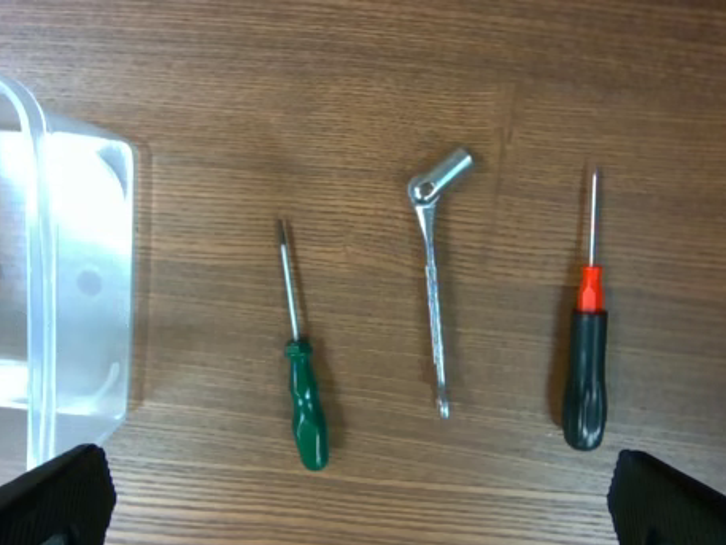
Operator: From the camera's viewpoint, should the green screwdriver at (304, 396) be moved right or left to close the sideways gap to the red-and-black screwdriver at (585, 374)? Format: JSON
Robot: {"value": "right"}
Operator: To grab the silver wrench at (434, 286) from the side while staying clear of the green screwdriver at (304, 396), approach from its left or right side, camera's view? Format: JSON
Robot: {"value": "right"}
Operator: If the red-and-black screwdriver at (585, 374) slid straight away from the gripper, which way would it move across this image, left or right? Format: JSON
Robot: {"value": "right"}
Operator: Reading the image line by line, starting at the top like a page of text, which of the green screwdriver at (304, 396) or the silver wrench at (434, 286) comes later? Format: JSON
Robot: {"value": "the green screwdriver"}
